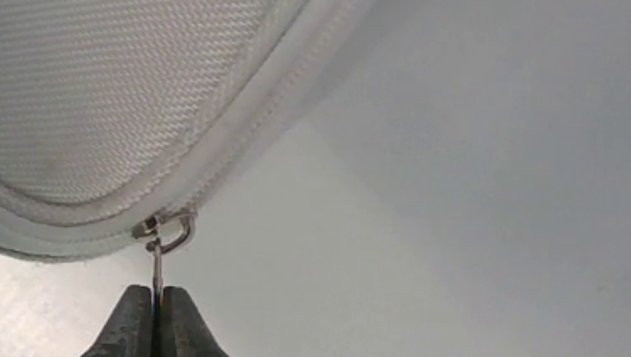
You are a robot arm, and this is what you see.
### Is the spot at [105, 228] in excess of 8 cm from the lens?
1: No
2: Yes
2

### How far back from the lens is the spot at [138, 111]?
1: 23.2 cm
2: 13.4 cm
2

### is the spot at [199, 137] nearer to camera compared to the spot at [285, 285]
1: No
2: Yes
2

